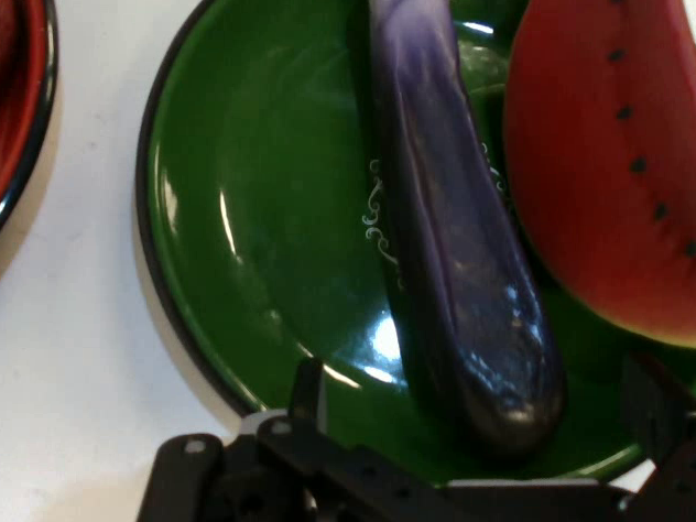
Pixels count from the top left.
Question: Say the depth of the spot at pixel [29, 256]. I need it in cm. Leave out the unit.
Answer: 24.1

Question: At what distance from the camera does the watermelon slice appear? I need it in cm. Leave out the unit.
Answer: 21.4

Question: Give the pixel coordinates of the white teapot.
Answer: white teapot not visible

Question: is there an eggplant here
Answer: yes

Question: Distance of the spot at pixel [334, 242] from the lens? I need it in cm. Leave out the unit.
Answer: 25.4

